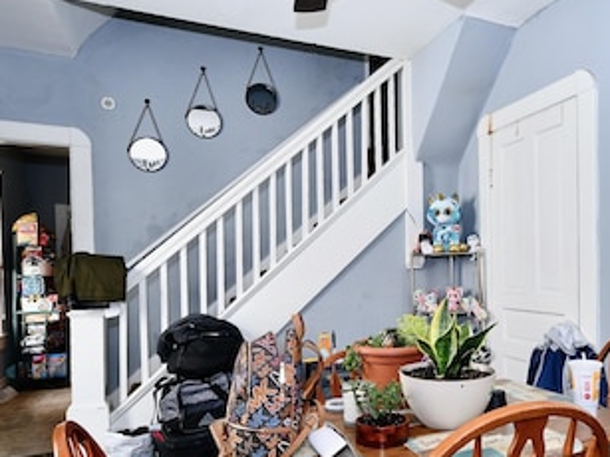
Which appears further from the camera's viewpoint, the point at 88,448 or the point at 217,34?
the point at 217,34

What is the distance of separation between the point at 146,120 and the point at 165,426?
2663 millimetres

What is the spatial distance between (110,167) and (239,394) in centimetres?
356

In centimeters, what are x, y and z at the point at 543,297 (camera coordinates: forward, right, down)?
(297, 139, 40)

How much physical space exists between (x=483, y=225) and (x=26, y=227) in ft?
17.0

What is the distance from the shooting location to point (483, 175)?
11.9ft

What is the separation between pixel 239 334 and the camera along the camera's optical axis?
10.6 ft

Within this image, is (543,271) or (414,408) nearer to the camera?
(414,408)

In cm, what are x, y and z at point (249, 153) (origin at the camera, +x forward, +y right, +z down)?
(499, -42, -62)

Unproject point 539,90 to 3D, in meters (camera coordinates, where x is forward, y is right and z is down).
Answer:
(3.06, 1.37, -0.80)

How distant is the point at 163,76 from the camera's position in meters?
4.83

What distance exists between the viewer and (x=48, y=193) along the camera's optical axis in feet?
24.4

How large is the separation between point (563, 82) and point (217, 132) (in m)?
2.94

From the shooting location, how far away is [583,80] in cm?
267

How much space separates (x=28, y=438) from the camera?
173 inches

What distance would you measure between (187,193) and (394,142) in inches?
71.0

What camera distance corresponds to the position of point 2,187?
653 centimetres

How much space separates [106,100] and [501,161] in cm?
300

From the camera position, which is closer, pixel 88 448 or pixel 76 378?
pixel 88 448

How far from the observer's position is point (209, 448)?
280 cm

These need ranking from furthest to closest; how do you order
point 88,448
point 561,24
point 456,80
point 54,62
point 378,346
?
point 54,62
point 456,80
point 561,24
point 378,346
point 88,448

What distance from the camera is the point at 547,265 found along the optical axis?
9.70 feet

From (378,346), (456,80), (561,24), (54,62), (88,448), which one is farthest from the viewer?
(54,62)
